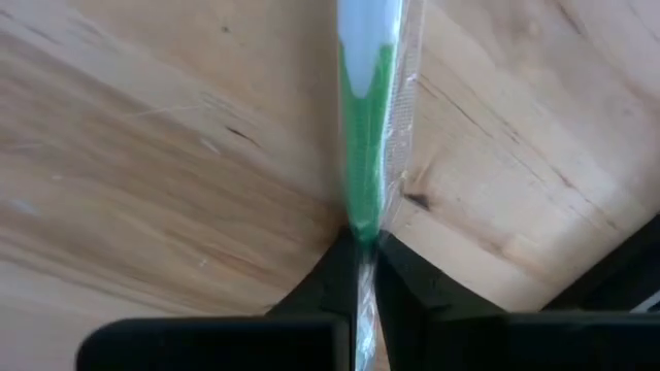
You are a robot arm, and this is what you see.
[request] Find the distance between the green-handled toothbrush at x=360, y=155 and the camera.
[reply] Roughly 76 mm.
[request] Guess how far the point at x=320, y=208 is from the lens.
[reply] That's 85 mm.
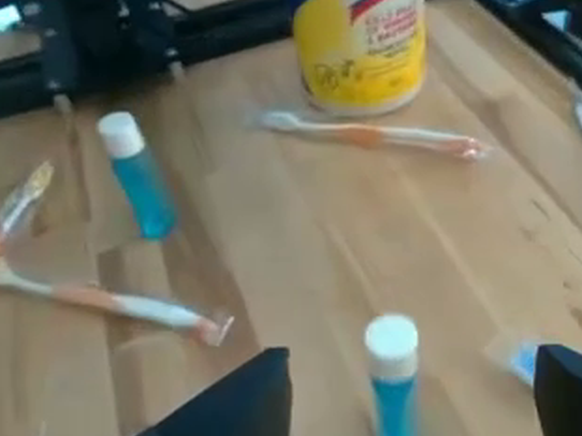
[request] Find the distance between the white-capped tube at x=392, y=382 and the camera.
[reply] Roughly 251 mm.
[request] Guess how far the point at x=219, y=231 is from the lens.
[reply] That's 442 mm.
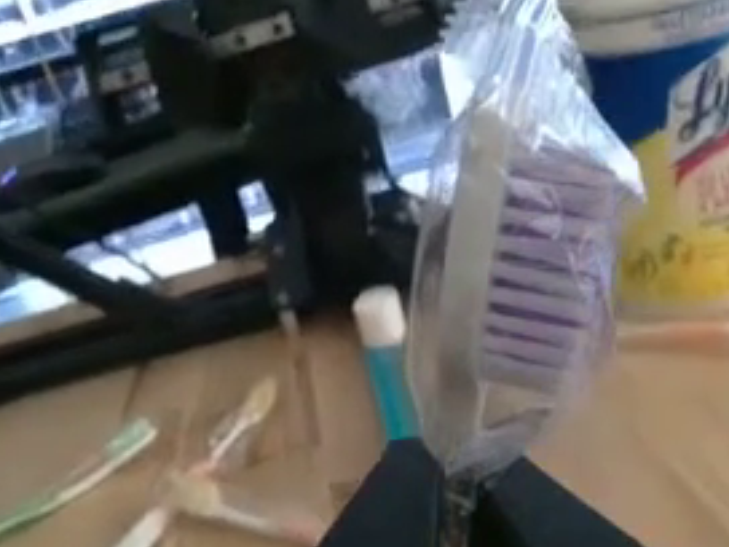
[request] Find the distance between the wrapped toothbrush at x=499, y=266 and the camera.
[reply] Roughly 86 mm.
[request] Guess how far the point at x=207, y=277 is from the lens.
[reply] That's 776 mm.
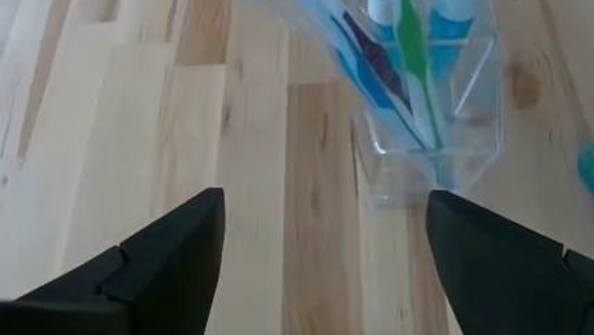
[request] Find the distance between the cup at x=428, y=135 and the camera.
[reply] Roughly 222 mm.
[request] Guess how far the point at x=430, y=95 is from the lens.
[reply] That's 211 mm.
